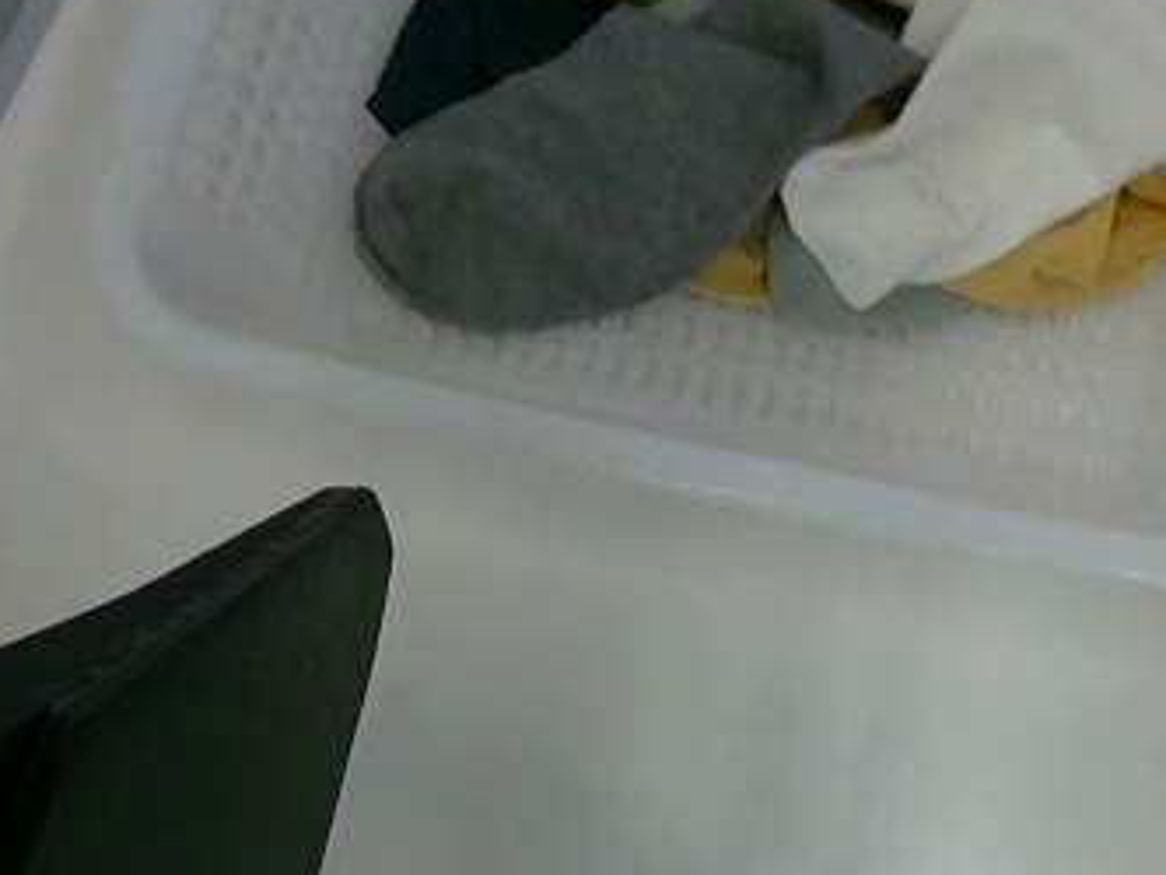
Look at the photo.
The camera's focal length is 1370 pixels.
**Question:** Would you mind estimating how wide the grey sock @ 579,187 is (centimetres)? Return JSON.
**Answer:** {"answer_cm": 7.8}

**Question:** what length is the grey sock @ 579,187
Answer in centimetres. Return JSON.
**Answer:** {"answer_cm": 15.8}

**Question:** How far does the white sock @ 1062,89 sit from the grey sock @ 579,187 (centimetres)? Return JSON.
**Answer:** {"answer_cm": 14.7}

